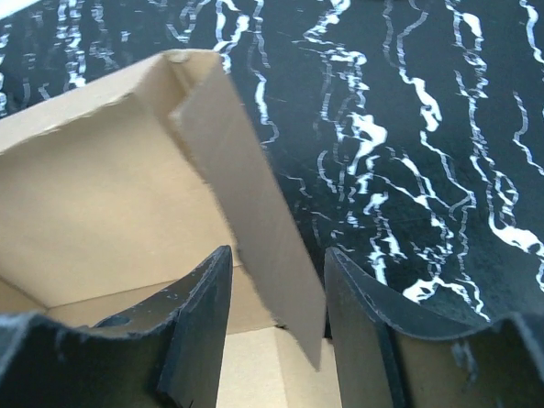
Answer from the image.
distance camera to point (478, 174) (cm)	27
depth to point (434, 3) (cm)	32
point (124, 135) observed depth (cm)	23
true distance point (136, 234) to point (478, 174) (cm)	27
range to point (136, 234) (cm)	29
